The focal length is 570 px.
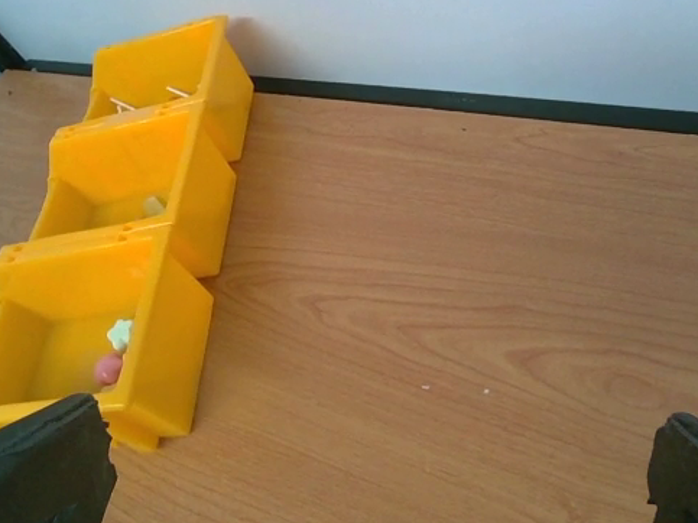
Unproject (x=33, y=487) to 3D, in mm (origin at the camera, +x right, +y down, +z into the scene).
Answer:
(-41, 29, 77)

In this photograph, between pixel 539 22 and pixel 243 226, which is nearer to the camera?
pixel 539 22

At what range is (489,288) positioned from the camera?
0.356 metres

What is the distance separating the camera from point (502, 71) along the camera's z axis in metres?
0.443

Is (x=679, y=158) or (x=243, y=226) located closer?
(x=679, y=158)

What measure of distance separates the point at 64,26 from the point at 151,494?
1.887 feet

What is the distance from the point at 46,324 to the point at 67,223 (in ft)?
0.294

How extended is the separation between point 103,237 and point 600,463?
12.80 inches

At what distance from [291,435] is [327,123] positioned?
10.64 inches

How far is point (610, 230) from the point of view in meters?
0.351

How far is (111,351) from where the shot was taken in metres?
0.420

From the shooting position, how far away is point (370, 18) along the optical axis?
1.500ft

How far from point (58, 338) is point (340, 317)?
227 millimetres

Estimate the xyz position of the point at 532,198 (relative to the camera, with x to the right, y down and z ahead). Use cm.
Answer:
(12.7, -4.3, 38.3)

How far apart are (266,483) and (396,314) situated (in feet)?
0.416

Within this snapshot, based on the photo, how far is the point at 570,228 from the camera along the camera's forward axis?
361 millimetres

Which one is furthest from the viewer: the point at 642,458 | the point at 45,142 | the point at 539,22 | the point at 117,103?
the point at 45,142

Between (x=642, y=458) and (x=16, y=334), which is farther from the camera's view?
(x=16, y=334)

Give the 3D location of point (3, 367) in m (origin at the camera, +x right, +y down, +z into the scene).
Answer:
(-0.243, 0.075, 0.412)

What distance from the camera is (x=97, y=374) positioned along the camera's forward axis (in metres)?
0.400

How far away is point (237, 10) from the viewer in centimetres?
51.8

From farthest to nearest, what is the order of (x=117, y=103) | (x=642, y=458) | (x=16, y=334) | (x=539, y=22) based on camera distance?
(x=117, y=103)
(x=16, y=334)
(x=539, y=22)
(x=642, y=458)

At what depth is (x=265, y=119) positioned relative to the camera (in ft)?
1.719
